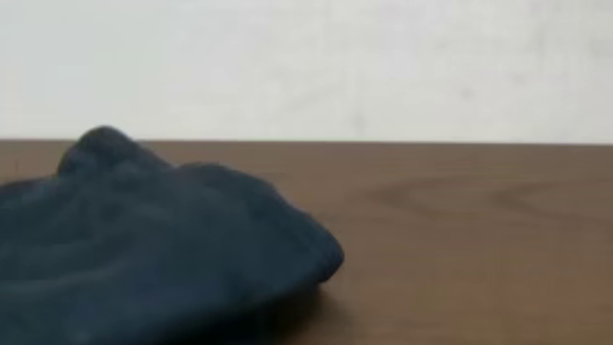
Question: What distance is the surface at 459,90 from the camera at? Reply in plain English.
Answer: Measured from the camera, the surface at 459,90 is 0.592 m away.

Question: camera to the surface at 142,187 distance pls
Reply in plain English.
Answer: In this image, the depth of the surface at 142,187 is roughly 0.387 m.

Question: How much further from the camera does the surface at 265,110 appear to be than the surface at 502,238? Reply in plain English.
Answer: From the camera, the surface at 265,110 is more distant than the surface at 502,238 by 0.162 m.

Question: What distance separates the surface at 493,77 from the camera? Reply in plain English.
Answer: In this image, the depth of the surface at 493,77 is roughly 0.582 m.

